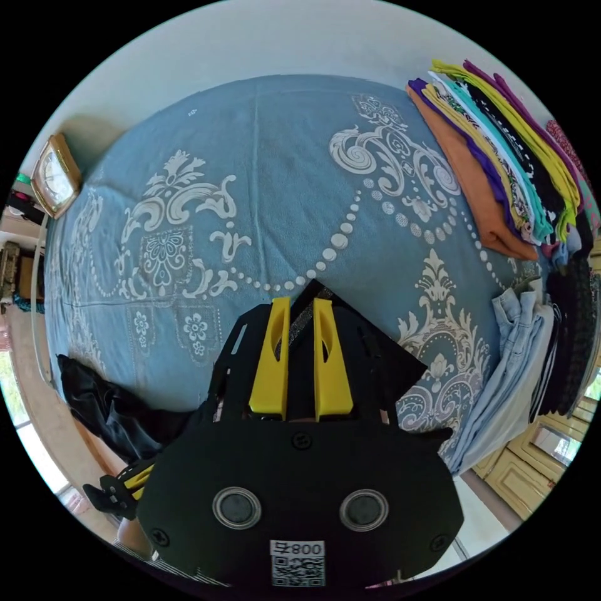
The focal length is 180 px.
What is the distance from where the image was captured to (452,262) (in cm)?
22.5

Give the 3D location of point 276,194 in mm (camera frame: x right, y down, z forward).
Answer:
(-34, -165, 231)

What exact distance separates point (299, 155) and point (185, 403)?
45.9cm

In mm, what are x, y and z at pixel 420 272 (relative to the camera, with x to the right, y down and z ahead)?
(182, -51, 227)

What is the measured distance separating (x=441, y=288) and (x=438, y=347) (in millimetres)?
94

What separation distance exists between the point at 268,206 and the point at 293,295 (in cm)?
13.5

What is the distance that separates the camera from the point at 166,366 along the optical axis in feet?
0.79

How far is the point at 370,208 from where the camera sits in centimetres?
22.8

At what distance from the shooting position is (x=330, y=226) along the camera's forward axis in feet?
0.76

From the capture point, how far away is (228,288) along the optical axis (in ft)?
0.77

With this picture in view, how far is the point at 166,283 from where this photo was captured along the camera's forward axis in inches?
9.37

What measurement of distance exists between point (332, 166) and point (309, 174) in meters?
0.04

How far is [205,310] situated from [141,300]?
14.6cm

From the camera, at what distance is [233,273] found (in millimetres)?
235

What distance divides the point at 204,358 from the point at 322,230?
0.832 ft

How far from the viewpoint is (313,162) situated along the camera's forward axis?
8.98 inches

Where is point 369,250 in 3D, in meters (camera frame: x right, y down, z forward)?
(0.098, -0.077, 0.229)

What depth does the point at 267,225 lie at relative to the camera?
0.764 feet
